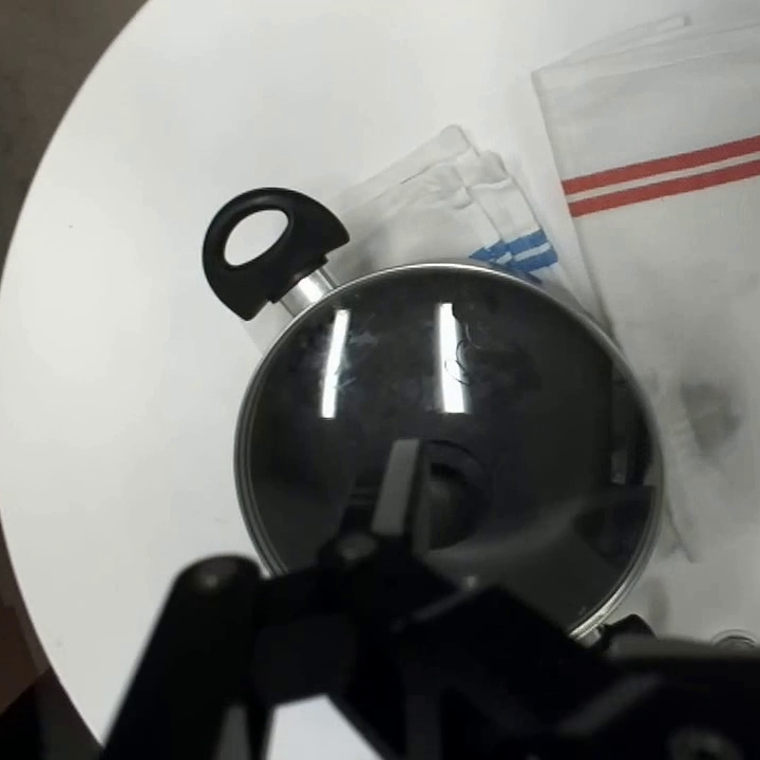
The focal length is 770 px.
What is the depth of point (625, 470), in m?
0.43
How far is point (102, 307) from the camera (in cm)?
55.6
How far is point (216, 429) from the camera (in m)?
0.57
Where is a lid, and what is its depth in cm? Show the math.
Location: (441, 357)
Endpoints: (248, 392), (658, 474)
Span in the image = √((658 - 248)² + (474 - 392)²) = 418 px
Actual span ≈ 23.9 cm
Distance = focal length × actual span / span in the image = 770 × 23.9 / 418 = 44.0 cm
